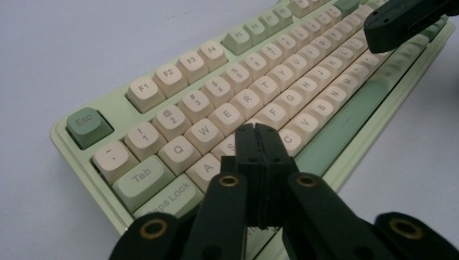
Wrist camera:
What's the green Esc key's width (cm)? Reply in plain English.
Just about 1.9 centimetres.
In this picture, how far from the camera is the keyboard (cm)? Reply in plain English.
About 17.3 centimetres.
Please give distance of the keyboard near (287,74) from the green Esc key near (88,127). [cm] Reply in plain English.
Looks like 13.4 centimetres.
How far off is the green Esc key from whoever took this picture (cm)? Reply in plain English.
12.7 centimetres from the camera.
